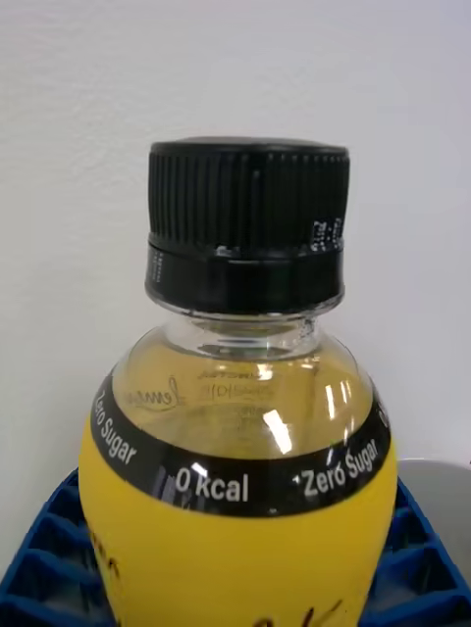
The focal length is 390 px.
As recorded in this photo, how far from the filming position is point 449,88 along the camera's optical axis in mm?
274

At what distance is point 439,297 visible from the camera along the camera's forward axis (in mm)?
317

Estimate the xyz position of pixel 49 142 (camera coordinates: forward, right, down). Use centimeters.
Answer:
(23.3, -11.3, -10.6)

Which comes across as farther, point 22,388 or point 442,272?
point 442,272

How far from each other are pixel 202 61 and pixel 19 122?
11.7cm

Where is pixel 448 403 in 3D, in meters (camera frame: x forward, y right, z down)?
(0.352, 0.197, 0.081)

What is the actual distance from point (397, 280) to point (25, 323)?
0.27 metres

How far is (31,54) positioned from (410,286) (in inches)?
11.75

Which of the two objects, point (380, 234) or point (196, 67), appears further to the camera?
point (380, 234)

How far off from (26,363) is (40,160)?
0.441 feet

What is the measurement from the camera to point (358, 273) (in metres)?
0.29

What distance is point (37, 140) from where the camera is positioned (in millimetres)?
232

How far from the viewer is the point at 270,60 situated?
0.24 meters

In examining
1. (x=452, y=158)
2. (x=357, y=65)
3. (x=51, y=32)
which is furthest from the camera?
(x=452, y=158)

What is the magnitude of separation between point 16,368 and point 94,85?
18.9 centimetres

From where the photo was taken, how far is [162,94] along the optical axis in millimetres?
237

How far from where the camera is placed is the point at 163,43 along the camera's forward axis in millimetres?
231

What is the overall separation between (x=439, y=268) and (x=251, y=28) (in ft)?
0.73

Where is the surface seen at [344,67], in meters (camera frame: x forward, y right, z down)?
(0.249, 0.072, -0.162)

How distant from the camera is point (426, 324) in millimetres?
321

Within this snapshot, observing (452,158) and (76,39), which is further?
(452,158)

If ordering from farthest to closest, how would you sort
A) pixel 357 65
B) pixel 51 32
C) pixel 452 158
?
1. pixel 452 158
2. pixel 357 65
3. pixel 51 32

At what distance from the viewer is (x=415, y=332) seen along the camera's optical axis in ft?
1.04
